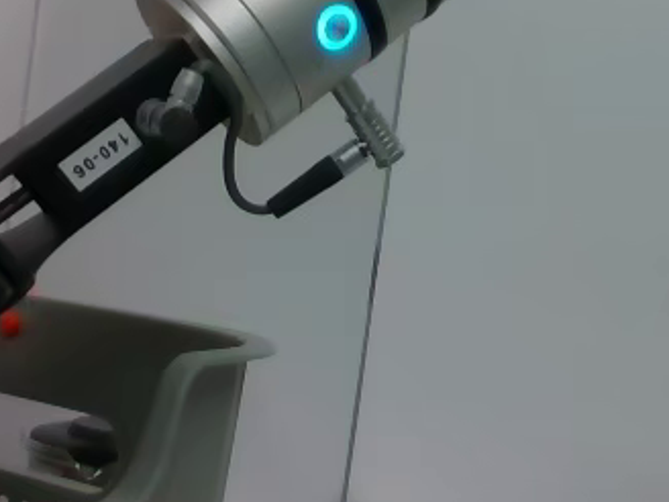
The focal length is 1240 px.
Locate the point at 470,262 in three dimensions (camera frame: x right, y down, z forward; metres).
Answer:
(0.103, 0.009, 0.940)

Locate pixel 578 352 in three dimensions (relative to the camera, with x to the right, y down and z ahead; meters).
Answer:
(0.179, 0.075, 0.907)

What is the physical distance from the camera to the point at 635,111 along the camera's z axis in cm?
89.1

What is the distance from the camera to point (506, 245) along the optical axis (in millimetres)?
929

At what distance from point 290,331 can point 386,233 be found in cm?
13.6

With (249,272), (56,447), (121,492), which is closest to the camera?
(121,492)

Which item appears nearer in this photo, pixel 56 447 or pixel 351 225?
pixel 56 447

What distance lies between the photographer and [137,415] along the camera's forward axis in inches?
16.82

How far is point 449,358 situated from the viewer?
94.6 centimetres

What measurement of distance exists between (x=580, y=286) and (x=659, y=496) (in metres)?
0.158

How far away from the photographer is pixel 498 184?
36.68 inches

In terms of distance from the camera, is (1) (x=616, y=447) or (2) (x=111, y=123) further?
(1) (x=616, y=447)

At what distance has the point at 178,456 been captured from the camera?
0.343 meters

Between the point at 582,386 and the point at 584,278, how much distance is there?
0.079 meters

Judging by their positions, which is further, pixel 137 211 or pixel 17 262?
pixel 137 211

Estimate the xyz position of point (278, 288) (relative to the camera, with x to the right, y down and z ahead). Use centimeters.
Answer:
(-3.8, 2.6, 85.4)

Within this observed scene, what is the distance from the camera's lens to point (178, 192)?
0.746 meters

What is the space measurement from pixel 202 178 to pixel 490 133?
265mm

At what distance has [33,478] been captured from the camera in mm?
455

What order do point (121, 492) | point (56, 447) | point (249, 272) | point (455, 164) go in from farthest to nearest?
point (455, 164)
point (249, 272)
point (56, 447)
point (121, 492)

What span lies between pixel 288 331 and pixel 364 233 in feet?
0.384

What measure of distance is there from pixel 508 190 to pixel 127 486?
0.638m

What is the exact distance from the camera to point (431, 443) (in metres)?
0.951
